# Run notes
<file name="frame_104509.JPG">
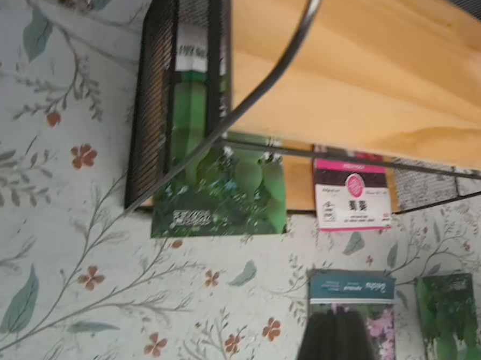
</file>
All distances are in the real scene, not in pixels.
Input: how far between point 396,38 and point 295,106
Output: approximately 11.1 cm
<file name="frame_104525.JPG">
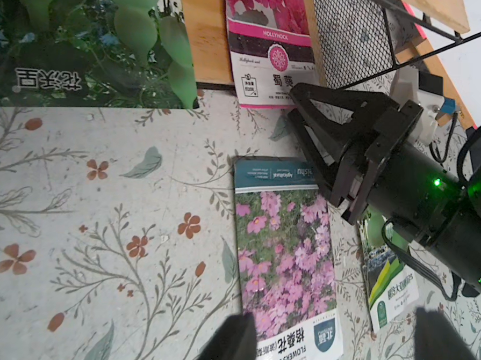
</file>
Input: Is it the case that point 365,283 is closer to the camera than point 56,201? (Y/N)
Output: N
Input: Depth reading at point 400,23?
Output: approximately 53.0 cm
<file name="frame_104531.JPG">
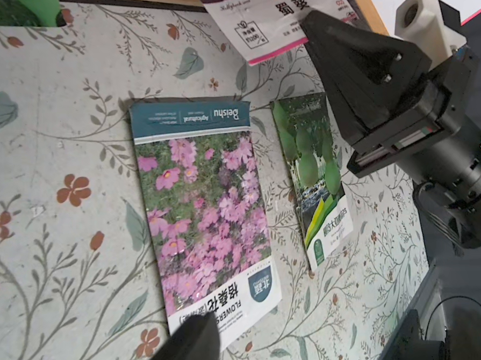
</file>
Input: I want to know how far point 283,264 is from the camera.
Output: approximately 35.8 cm
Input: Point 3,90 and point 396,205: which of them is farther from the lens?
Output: point 396,205
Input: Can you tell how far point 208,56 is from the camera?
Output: approximately 30.9 cm
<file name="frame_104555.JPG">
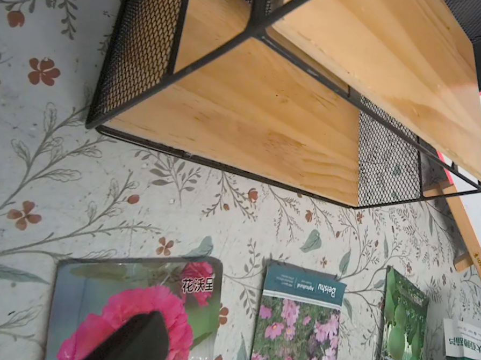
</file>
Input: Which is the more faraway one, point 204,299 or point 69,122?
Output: point 204,299
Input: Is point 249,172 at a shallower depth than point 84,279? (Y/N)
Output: N
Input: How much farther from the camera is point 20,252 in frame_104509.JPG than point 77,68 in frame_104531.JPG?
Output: 4.3 cm
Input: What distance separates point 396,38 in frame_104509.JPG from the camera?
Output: approximately 22.7 cm
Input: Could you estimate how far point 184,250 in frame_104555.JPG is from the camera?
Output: approximately 29.5 cm
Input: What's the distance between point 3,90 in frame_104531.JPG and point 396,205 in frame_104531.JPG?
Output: approximately 56.7 cm
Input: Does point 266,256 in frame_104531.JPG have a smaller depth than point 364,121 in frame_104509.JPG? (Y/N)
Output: N
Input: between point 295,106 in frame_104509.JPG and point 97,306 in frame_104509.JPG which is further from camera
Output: point 97,306 in frame_104509.JPG
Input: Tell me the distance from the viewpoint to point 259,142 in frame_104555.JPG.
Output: approximately 33.2 cm
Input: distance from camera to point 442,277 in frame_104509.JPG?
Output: approximately 43.3 cm
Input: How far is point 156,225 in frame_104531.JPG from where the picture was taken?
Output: approximately 25.8 cm
